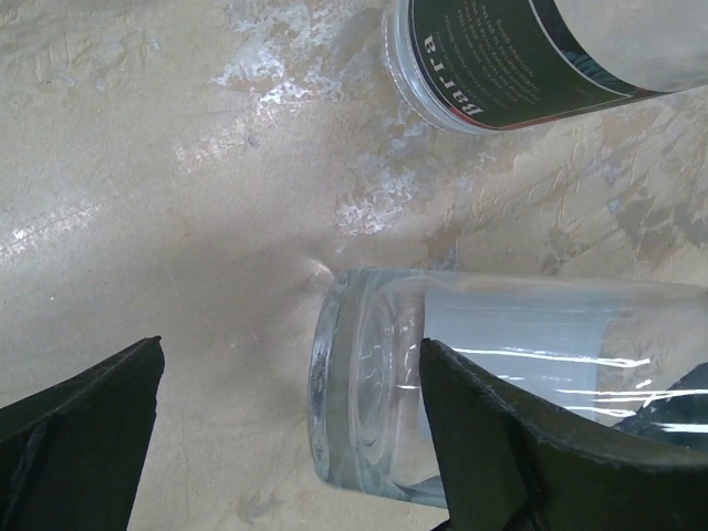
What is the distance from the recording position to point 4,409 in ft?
0.281

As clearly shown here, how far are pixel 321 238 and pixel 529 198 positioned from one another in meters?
0.119

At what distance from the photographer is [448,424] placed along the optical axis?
11.9 centimetres

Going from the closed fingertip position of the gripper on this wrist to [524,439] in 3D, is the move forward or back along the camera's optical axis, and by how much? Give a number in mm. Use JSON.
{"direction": "back", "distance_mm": 68}

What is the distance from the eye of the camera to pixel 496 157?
0.850 ft

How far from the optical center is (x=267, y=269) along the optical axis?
230 mm

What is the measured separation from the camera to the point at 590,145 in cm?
27.5

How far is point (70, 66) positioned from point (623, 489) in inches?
9.15

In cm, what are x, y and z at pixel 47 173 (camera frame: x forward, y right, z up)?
(19.5, -13.3, 4.0)

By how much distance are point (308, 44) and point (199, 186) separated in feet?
0.274

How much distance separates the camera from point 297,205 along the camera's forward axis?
230mm

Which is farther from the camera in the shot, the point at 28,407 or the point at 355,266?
the point at 355,266

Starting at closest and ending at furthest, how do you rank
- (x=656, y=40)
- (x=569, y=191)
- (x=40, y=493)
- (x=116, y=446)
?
(x=40, y=493), (x=116, y=446), (x=656, y=40), (x=569, y=191)

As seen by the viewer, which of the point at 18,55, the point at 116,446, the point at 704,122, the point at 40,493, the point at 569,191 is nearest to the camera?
the point at 40,493

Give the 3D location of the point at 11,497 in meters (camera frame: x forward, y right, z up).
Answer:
(0.068, -0.053, -0.036)

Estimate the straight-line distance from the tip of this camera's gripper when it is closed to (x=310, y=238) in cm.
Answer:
9.6

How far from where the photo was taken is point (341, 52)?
0.745 feet

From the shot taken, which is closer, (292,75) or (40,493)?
(40,493)

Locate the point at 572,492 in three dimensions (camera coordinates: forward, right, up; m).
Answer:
(0.065, 0.029, -0.030)

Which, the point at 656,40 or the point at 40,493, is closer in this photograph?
the point at 40,493

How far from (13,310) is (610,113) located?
32.2 centimetres

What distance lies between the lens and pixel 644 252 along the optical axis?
29.7cm

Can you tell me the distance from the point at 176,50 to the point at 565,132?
0.676 ft

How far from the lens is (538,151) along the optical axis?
266mm

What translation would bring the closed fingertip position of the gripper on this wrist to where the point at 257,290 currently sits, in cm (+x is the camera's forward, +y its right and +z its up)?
(8.3, -2.8, 1.3)

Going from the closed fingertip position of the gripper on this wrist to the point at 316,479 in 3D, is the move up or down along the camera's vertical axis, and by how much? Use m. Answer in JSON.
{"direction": "down", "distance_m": 0.090}

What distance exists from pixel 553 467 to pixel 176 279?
187 millimetres
